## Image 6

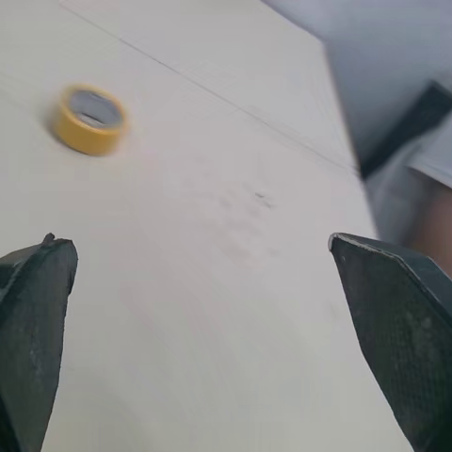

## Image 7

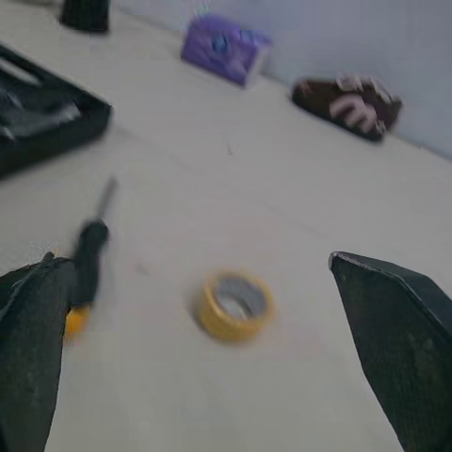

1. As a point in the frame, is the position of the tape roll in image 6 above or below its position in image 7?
Above
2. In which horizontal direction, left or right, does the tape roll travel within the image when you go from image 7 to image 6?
Left
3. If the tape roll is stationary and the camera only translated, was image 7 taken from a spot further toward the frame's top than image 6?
Yes
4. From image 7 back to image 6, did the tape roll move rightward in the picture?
No
